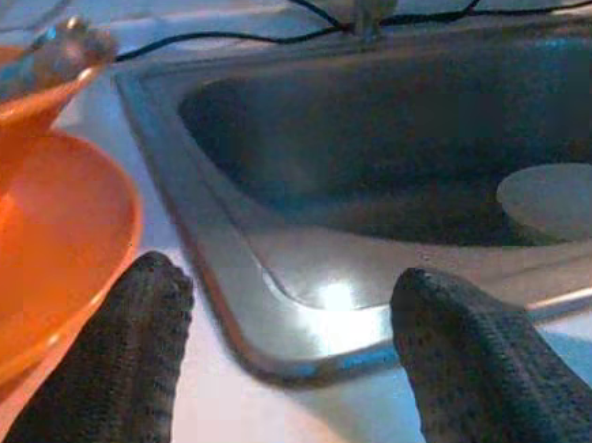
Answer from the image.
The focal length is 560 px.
point-to-point distance the surface at (270, 277)–the surface at (309, 358)	0.044 meters
the pale dish at (589, 199) depth value	0.559 meters
camera range to the surface at (204, 322)	0.177 meters
nearest pick (the surface at (270, 277), the surface at (309, 358))	the surface at (309, 358)
